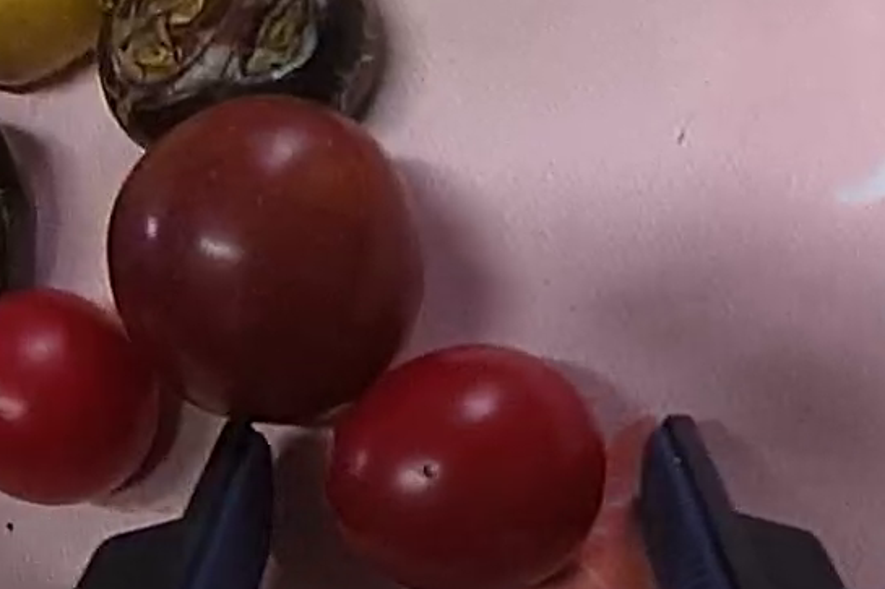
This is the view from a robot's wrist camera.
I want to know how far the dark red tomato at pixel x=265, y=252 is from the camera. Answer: 0.106 m
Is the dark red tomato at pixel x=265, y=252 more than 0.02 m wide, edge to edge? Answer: yes
